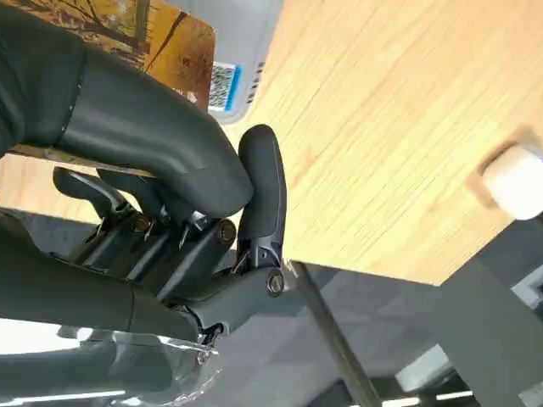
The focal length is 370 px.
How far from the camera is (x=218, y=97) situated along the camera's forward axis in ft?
0.701

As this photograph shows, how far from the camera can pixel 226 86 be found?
21.3cm

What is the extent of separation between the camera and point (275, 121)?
0.938 ft

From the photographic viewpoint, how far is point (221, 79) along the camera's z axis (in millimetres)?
209

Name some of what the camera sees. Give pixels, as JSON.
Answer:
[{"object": "card", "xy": [169, 39]}]

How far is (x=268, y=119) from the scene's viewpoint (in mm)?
283
